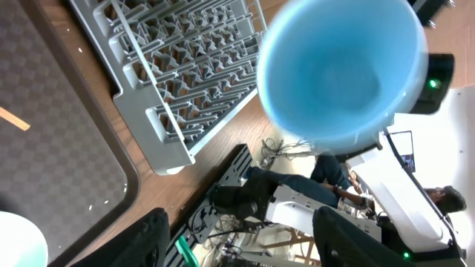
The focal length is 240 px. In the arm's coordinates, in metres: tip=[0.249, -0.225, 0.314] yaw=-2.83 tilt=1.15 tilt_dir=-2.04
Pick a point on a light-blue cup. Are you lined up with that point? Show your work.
Light-blue cup: at (342, 67)
Going straight down, the gripper lands: left of the picture
Offset right in the picture ~ 0.063 m
Offset up in the picture ~ 0.088 m
Picture right, in the arm's axes = (cos(yaw), sin(yaw)) = (cos(-2.83), sin(-2.83)) = (-0.952, -0.307)
Picture up, in the arm's axes = (-sin(yaw), cos(yaw)) = (0.307, -0.952)
Move = offset right * picture right + offset up * picture up = 0.063 * (-0.952, -0.307) + 0.088 * (0.307, -0.952) = (-0.033, -0.103) m
Target = tip + move = (0.249, -0.225) + (-0.033, -0.103) = (0.216, -0.328) m
Length of the move = sqrt((-0.033)**2 + (-0.103)**2) = 0.108 m
Lined up (within 0.02 m)? 0.108 >= 0.02, so no
